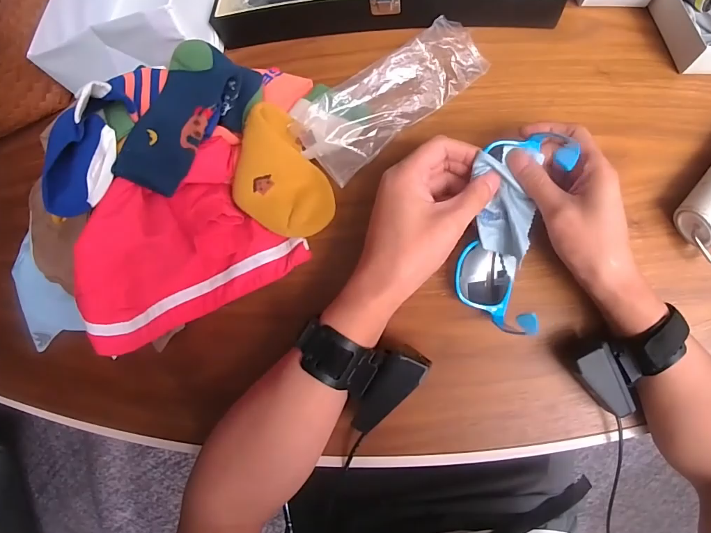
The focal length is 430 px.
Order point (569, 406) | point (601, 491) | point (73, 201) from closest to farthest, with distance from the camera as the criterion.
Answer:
1. point (73, 201)
2. point (569, 406)
3. point (601, 491)

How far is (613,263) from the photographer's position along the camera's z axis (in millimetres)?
251

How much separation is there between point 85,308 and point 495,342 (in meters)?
0.322

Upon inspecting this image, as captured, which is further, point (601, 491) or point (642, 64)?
point (601, 491)

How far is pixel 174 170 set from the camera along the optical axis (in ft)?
0.950

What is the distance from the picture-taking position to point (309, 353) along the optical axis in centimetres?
28.0

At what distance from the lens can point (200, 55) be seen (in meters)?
0.295

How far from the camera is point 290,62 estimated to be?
1.325 feet

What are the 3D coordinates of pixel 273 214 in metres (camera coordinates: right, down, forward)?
(-0.066, -0.041, 0.339)

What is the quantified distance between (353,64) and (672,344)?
380mm

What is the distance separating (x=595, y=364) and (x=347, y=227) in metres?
0.222

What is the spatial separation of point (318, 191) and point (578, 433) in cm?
29.3

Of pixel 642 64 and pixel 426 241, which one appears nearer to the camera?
pixel 426 241

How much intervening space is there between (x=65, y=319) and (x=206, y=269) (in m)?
0.192

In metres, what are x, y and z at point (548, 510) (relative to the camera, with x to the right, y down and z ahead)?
(0.214, 0.297, 0.413)

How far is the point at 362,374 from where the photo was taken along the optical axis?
0.296m

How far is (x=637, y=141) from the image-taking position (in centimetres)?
32.1

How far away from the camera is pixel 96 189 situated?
0.274 meters

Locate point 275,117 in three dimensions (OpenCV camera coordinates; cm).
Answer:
(-6.6, -11.5, 32.0)

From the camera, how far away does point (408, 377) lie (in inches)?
11.65

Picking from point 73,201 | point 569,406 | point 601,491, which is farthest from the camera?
point 601,491

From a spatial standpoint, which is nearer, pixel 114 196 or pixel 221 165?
pixel 114 196

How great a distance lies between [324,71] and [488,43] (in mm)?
165
